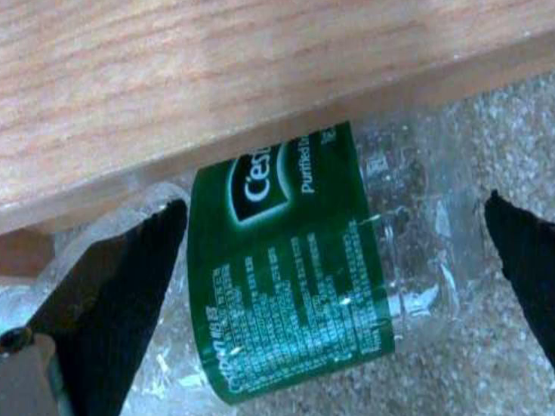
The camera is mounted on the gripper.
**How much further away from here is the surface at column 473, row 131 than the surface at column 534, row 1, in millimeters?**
67 millimeters

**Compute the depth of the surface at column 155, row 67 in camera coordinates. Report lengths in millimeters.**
99 millimeters

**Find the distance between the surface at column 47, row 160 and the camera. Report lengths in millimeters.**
102 millimeters

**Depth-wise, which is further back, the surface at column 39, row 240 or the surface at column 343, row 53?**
the surface at column 39, row 240

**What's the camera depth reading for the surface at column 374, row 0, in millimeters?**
91 millimeters

